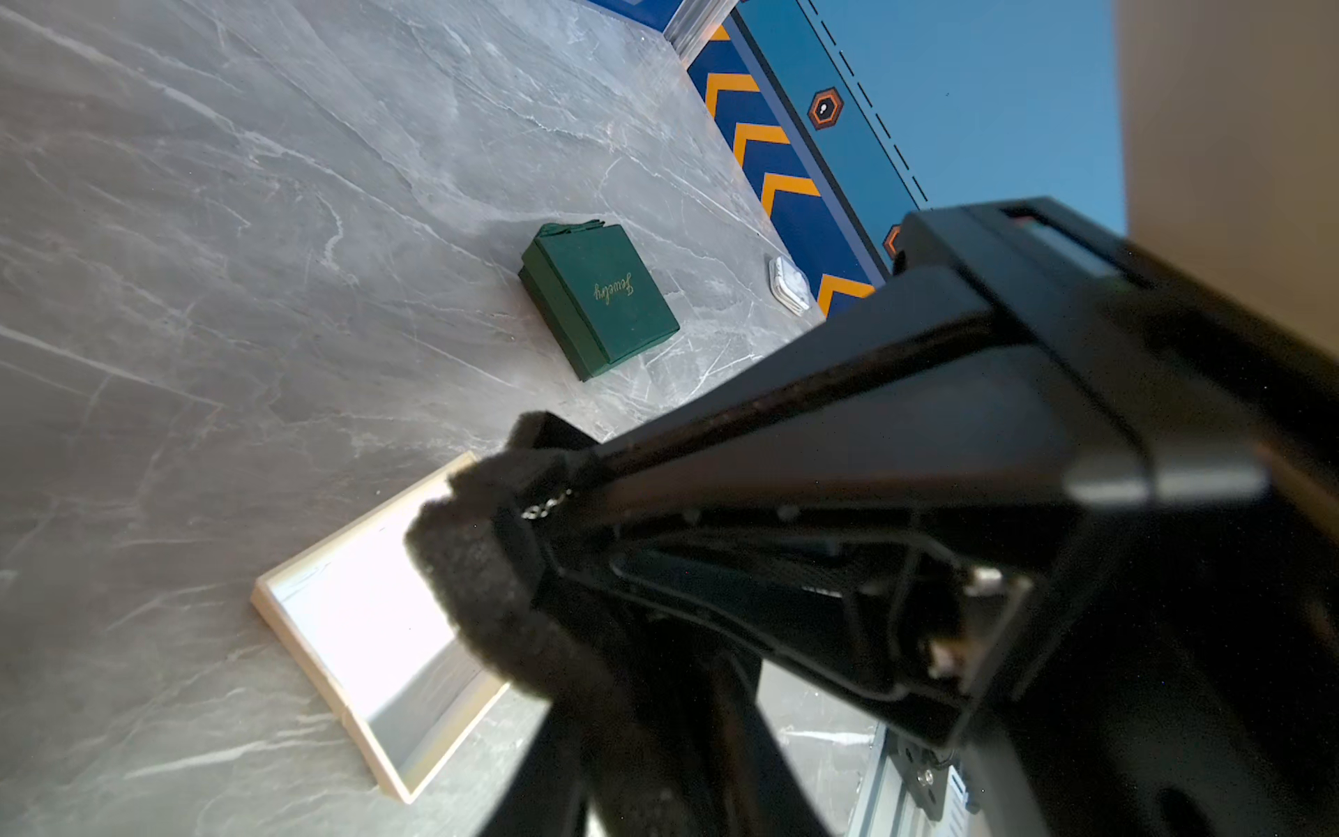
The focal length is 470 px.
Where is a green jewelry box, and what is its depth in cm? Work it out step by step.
Location: (593, 289)
Edges: (554, 224), (631, 356)
Size in pixels = sqrt((631 - 554)^2 + (356 - 224)^2) = 153 px
True size ≈ 9.5 cm
Distance from the camera = focal length * true size / size in pixels = 470 * 9.5 / 153 = 29.2 cm
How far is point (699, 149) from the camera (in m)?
0.574
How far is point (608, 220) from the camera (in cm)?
40.0
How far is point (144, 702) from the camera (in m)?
0.147
